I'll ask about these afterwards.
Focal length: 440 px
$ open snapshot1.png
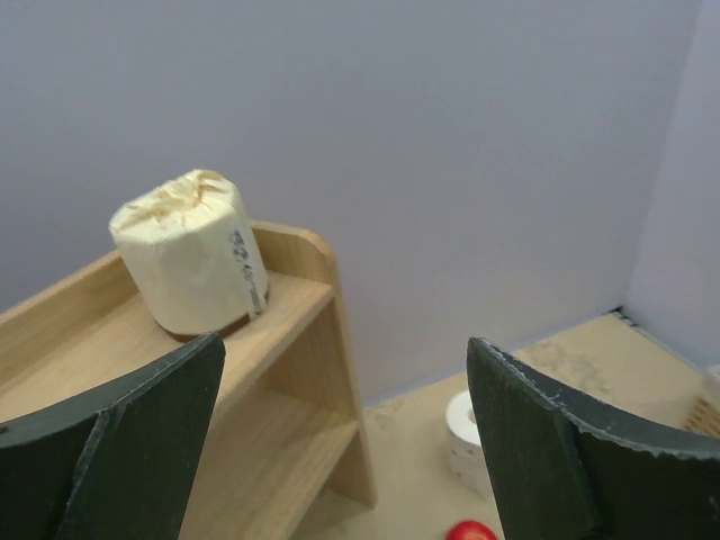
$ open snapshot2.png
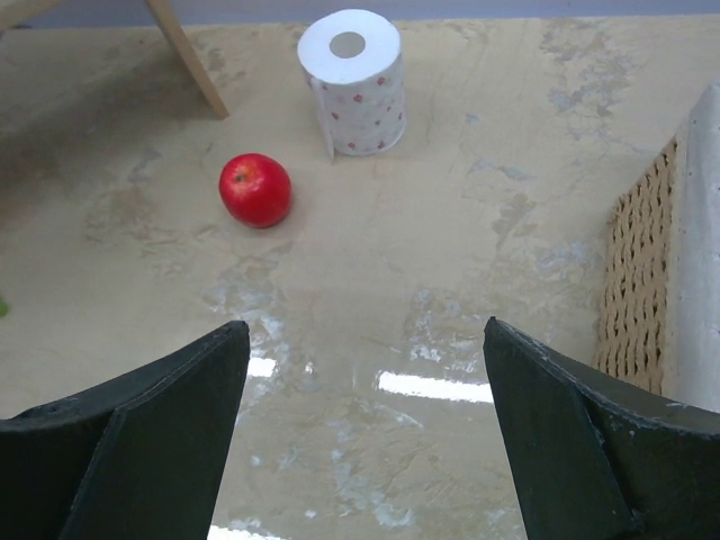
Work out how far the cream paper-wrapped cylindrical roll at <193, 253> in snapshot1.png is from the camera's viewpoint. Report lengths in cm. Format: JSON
{"value_cm": 33.7}

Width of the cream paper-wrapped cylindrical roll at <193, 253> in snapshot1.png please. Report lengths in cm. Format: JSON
{"value_cm": 10.3}

